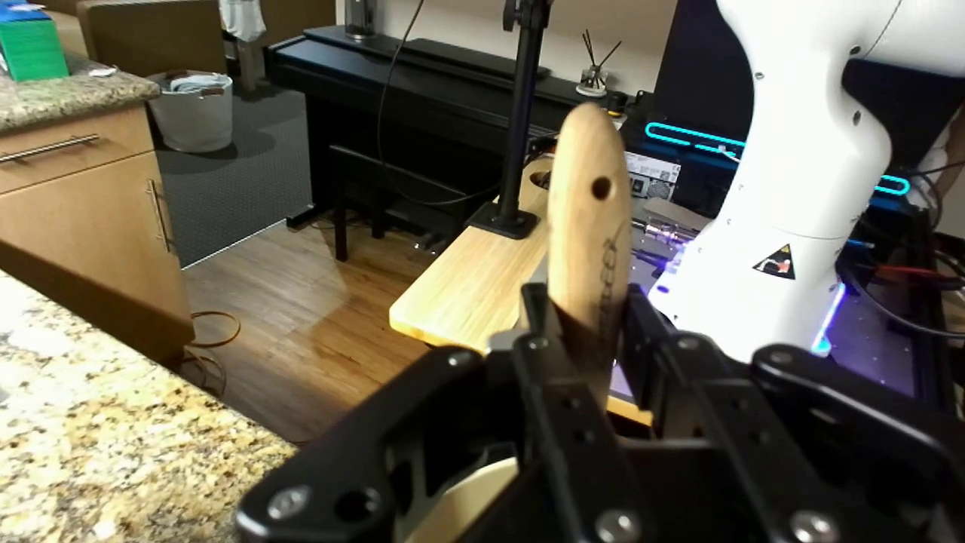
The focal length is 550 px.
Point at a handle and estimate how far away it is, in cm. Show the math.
Position in the image: (588, 268)
Endpoints: (548, 255), (629, 255)
Size in the image = 629 - 548 = 81 px
Real size ≈ 2.2 cm
Depth = focal length · real size / size in the image = 550 · 2.2 / 81 = 14.9 cm
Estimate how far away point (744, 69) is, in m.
0.792
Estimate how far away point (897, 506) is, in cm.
9.9
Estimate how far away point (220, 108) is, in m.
2.791
